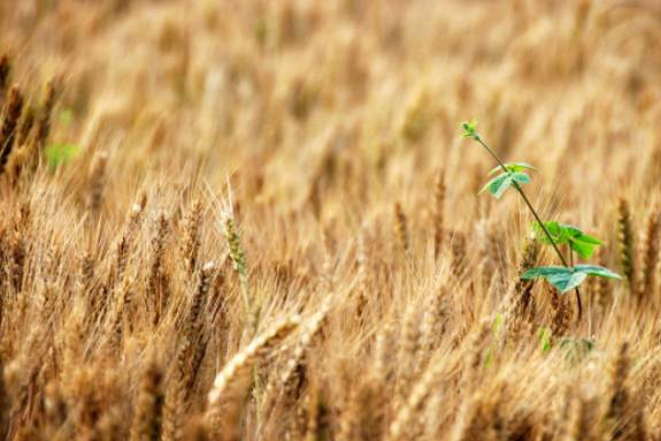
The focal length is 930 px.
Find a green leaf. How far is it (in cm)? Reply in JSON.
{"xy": [568, 275], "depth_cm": 96.3}
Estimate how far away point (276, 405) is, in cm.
87.5
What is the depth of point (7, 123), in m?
1.181
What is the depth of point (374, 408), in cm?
80.5
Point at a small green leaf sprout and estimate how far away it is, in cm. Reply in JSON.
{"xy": [543, 228], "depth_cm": 98.5}
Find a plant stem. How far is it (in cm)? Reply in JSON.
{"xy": [537, 219], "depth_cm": 97.9}
